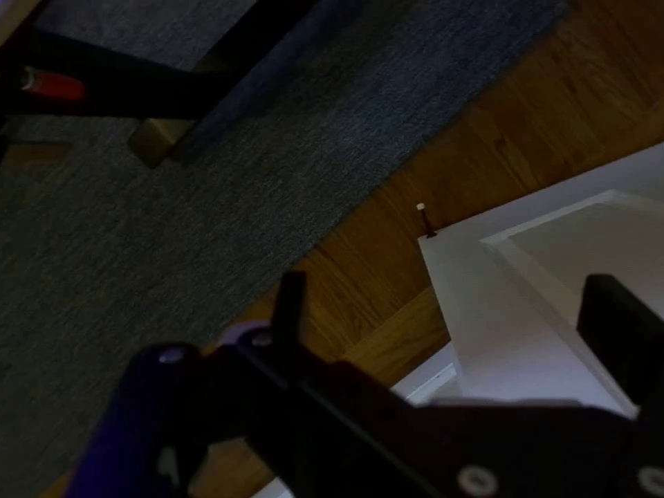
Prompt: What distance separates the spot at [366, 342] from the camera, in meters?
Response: 1.363

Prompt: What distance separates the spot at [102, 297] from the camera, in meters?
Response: 1.404

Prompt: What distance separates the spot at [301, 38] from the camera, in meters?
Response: 1.211

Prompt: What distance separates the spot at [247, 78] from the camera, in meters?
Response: 1.238

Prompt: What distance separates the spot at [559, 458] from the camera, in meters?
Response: 0.082

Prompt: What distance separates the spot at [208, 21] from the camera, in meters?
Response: 1.232

